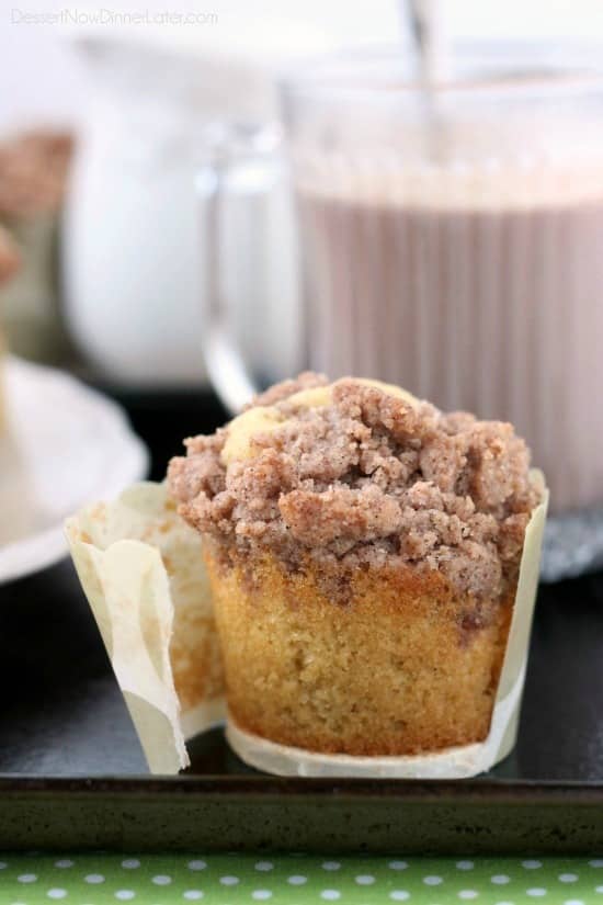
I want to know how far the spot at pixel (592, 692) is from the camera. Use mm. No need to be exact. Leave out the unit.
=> 463
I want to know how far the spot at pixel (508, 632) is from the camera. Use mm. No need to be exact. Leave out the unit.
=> 423
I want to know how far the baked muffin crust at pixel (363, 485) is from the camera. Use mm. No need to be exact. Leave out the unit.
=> 407
